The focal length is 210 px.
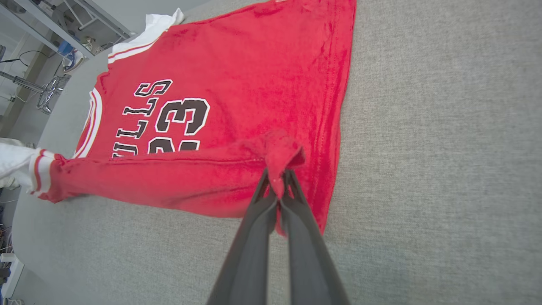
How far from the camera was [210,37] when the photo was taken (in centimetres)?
27.0

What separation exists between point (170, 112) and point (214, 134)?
8.3cm

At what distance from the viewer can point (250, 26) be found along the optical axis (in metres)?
0.245

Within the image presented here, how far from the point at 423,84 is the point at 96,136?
1.365ft

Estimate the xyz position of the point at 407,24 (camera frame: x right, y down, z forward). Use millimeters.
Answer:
(115, -106, 169)

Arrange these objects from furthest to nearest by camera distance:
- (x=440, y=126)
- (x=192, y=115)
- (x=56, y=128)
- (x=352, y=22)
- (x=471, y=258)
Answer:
(x=56, y=128), (x=192, y=115), (x=352, y=22), (x=440, y=126), (x=471, y=258)

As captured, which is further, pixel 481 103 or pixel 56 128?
pixel 56 128

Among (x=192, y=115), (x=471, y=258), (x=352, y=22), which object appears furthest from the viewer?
(x=192, y=115)

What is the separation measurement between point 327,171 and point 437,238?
77mm

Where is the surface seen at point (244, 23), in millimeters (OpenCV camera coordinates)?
(-31, -156, 251)

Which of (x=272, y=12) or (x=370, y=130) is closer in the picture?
(x=370, y=130)

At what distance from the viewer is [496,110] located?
0.417 ft

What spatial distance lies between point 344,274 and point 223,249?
9.9 cm

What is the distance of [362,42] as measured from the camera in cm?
18.0

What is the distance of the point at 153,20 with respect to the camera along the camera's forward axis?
0.382 metres

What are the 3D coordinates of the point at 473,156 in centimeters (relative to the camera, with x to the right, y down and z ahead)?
(12.8, 0.3, 12.6)

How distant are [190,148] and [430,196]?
0.206 metres

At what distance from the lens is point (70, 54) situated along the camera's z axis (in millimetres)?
1310

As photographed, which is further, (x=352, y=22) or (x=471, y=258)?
(x=352, y=22)

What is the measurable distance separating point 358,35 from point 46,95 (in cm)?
213.7

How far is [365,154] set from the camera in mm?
151

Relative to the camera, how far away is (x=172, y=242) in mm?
204

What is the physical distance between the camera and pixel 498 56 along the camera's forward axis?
135 millimetres
